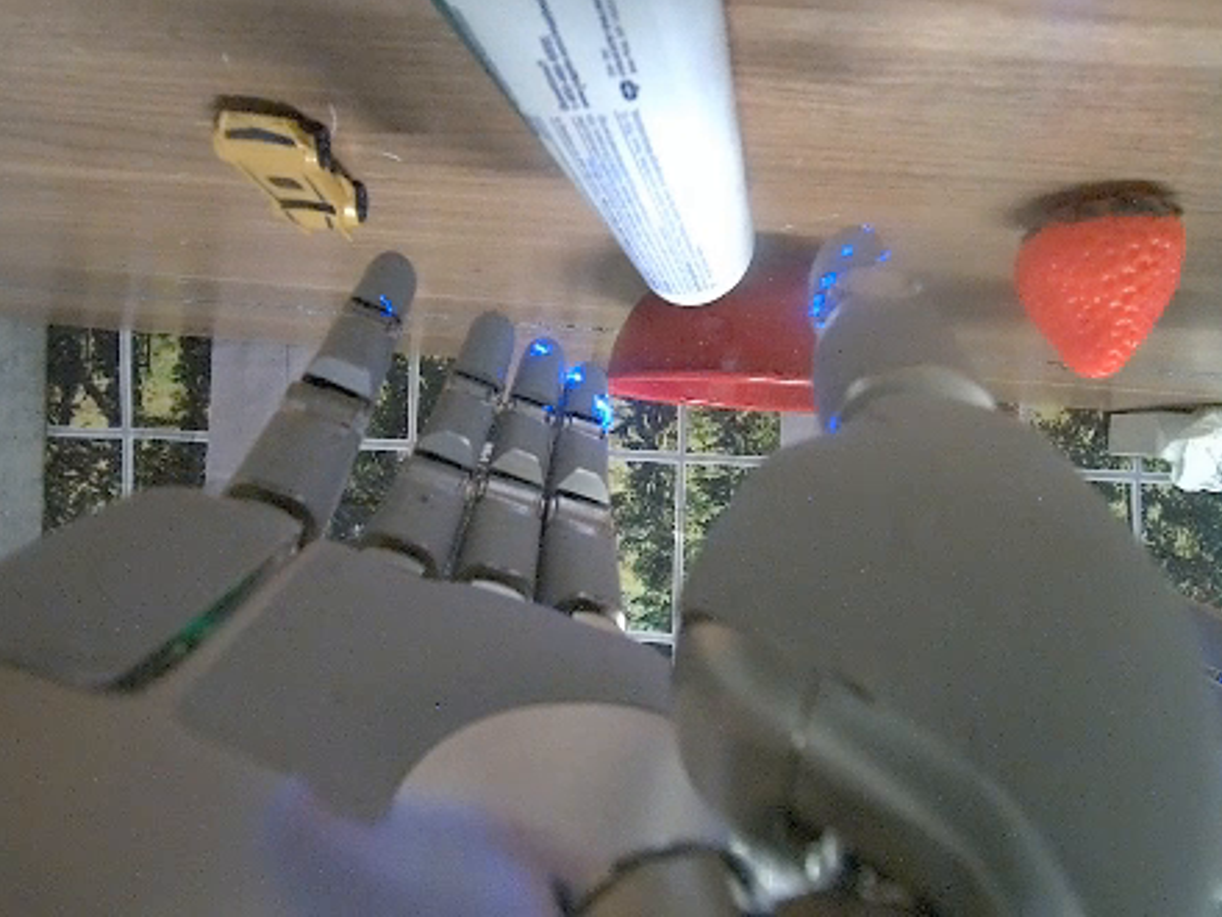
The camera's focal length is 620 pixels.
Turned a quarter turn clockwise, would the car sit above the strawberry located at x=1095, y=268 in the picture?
yes
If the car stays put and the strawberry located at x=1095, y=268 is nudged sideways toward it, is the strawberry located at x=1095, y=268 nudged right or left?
left
